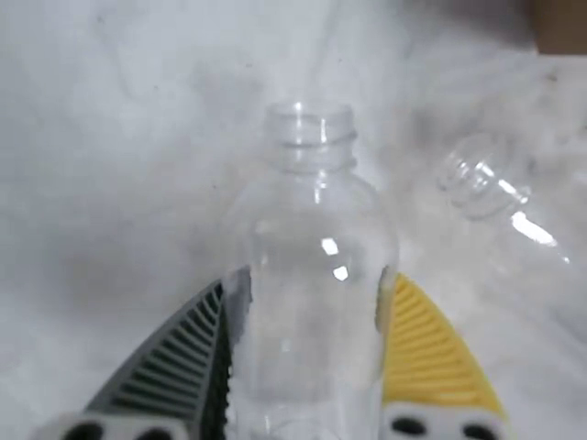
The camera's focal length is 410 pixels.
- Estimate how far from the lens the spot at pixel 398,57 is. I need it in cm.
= 11.1
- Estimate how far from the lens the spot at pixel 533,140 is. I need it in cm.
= 11.6
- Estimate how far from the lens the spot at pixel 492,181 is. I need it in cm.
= 12.0
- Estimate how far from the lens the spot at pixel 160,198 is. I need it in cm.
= 12.7
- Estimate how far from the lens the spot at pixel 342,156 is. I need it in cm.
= 13.1
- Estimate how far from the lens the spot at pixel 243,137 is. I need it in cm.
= 12.2
